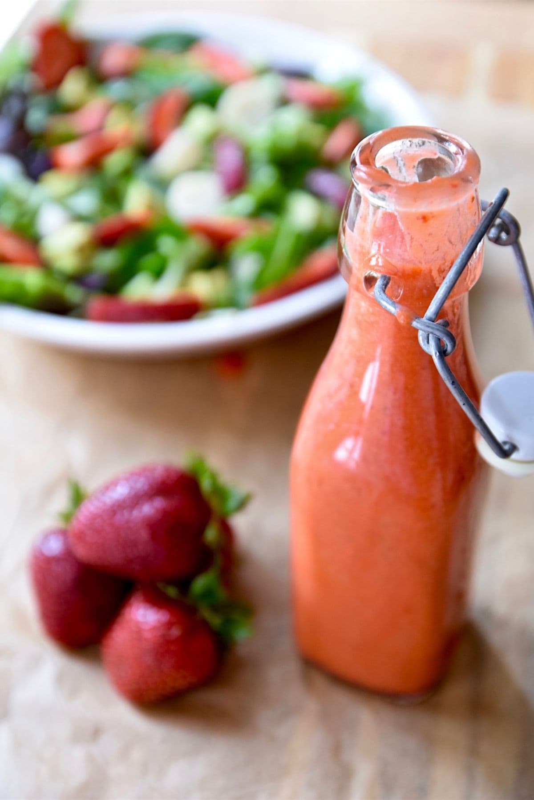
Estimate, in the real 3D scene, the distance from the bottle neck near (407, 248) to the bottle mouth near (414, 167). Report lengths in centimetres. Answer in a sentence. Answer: distance from the bottle neck near (407, 248) to the bottle mouth near (414, 167) is roughly 2.1cm
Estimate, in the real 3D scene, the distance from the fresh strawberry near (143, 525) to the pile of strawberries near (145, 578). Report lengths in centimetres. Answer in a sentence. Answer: distance from the fresh strawberry near (143, 525) to the pile of strawberries near (145, 578) is roughly 2.0cm
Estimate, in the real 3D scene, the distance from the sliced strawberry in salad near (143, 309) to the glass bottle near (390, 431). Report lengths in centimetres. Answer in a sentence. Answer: distance from the sliced strawberry in salad near (143, 309) to the glass bottle near (390, 431) is roughly 17.1cm
